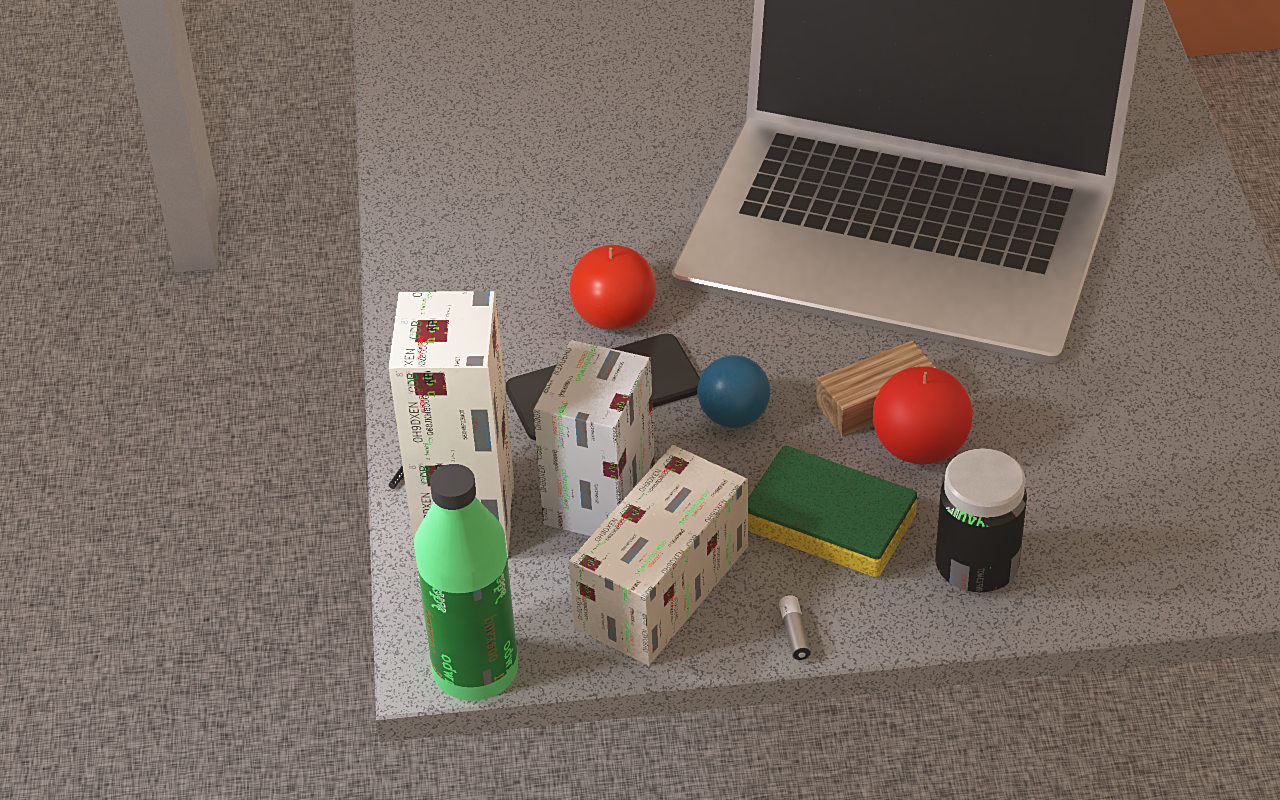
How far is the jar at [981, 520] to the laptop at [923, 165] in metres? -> Straight line: 0.5 m.
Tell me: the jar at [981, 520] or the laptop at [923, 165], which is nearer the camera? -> The jar is nearer the lens.
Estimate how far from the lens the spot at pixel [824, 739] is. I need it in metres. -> About 2.8 m from the camera.
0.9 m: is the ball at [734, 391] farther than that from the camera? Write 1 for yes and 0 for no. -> 1
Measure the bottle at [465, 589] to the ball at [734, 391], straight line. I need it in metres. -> Roughly 0.3 m.
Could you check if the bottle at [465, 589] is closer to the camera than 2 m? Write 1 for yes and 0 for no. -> 1
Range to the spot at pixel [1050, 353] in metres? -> 2.0 m.
